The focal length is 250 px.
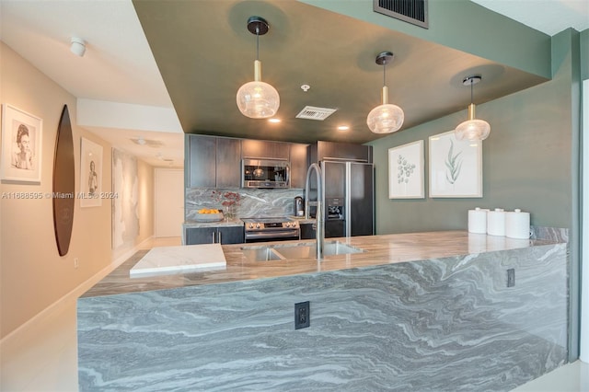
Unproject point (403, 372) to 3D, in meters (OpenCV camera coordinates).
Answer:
(0.60, 0.97, 1.35)

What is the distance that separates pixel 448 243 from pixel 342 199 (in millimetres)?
2015

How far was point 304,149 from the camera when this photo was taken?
13.6 feet

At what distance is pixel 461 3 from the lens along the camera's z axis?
1.54 metres

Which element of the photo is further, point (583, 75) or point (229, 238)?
point (229, 238)

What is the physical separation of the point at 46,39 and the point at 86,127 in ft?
5.26

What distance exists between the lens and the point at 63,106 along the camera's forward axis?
2926mm

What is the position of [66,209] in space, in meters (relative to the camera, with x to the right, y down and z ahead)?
(-2.76, 0.16, 2.97)

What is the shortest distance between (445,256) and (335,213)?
2365mm

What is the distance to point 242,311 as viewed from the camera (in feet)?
3.44

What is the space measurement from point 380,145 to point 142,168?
5774 millimetres

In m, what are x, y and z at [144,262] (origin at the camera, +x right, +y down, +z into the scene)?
(-0.74, 0.33, 1.21)

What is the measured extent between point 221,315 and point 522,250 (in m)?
1.96

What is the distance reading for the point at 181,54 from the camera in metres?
1.57

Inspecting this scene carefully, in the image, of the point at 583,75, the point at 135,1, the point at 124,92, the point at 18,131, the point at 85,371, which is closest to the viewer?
the point at 85,371

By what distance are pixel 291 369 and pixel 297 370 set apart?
33 millimetres

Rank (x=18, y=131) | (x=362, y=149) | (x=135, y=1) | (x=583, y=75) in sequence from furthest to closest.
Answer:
(x=362, y=149) → (x=18, y=131) → (x=583, y=75) → (x=135, y=1)

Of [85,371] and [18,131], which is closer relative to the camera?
[85,371]

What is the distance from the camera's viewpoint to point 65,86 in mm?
2867

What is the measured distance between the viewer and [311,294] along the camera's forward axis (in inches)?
45.4

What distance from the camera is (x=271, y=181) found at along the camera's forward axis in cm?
394

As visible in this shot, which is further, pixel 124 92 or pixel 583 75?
pixel 124 92

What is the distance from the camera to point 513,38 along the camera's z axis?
175cm
